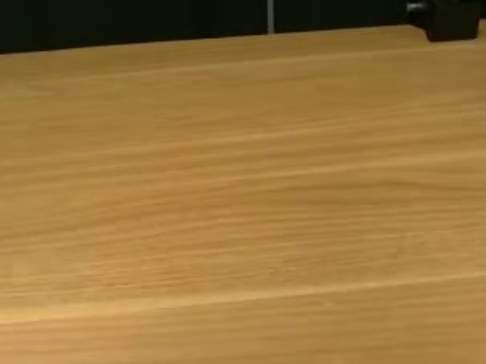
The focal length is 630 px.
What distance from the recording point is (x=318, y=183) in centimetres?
39.5

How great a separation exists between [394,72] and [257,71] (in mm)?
113

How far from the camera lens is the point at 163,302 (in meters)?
0.309

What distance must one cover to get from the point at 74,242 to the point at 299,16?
17.42 inches

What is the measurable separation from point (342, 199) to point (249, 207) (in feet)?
0.184

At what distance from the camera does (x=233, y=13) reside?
0.687m

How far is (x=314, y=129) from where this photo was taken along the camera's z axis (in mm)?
452

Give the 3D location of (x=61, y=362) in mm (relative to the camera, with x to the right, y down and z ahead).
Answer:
(-81, 81, 277)

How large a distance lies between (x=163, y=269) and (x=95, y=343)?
5.7 cm

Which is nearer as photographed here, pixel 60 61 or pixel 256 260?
pixel 256 260

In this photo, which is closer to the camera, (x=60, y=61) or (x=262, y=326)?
(x=262, y=326)

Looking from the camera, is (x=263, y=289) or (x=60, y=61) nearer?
(x=263, y=289)

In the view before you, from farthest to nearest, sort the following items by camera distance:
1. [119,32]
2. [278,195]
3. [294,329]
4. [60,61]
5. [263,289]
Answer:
1. [119,32]
2. [60,61]
3. [278,195]
4. [263,289]
5. [294,329]

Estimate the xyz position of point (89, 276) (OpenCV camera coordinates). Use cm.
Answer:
(-8.1, 5.0, 32.4)

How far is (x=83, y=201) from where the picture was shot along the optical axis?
1.244ft

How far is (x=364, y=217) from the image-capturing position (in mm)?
367

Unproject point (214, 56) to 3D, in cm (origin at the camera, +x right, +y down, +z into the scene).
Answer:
(-2.6, -11.1, 55.9)

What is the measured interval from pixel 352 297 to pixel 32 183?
213 mm

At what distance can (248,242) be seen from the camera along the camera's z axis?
347 millimetres

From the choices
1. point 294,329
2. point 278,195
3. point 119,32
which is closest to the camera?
point 294,329

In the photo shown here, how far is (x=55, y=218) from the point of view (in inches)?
14.38

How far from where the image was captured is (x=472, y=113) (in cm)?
47.1

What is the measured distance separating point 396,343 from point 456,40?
379mm
